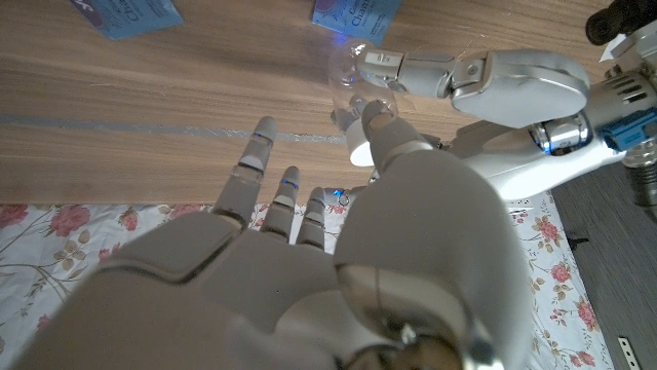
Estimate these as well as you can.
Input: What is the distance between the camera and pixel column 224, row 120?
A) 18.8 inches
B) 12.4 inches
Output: B) 12.4 inches
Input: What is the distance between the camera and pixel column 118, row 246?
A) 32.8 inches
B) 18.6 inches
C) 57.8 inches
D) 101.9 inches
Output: B) 18.6 inches
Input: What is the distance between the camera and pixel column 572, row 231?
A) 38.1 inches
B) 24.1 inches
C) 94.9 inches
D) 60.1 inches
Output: D) 60.1 inches
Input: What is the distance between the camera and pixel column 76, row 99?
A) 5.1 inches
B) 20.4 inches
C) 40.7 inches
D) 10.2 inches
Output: D) 10.2 inches
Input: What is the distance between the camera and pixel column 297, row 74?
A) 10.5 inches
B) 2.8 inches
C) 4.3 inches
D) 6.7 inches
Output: A) 10.5 inches
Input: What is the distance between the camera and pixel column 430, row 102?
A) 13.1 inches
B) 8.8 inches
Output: A) 13.1 inches
